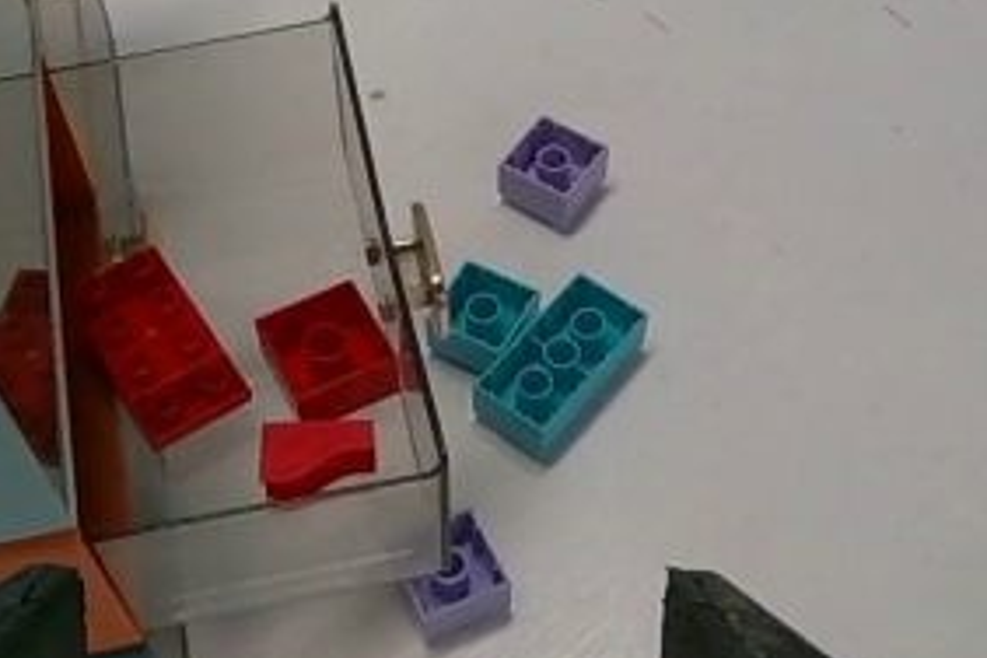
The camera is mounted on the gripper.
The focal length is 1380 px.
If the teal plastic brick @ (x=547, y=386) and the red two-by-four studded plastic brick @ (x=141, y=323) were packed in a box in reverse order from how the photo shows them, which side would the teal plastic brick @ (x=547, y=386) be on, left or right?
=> left
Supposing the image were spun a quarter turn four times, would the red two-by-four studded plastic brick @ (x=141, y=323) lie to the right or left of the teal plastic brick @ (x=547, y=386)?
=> left
